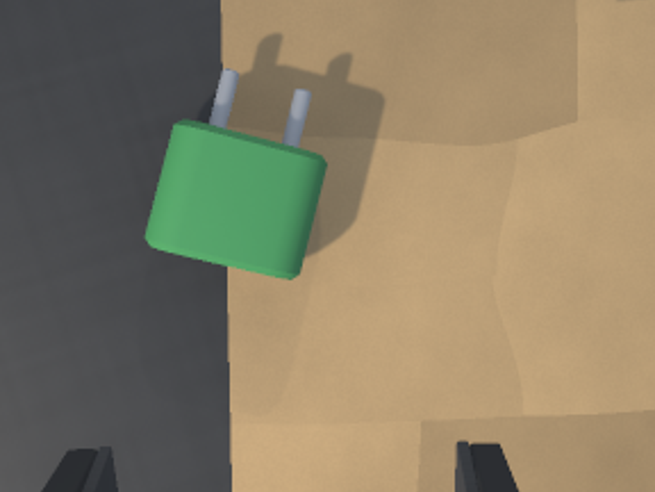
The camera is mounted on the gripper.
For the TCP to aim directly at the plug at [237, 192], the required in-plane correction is 17 millimetres left and 7 millimetres up.
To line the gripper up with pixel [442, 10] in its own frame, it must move 43 millimetres up.
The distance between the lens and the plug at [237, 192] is 205 millimetres.
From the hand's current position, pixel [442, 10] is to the right.
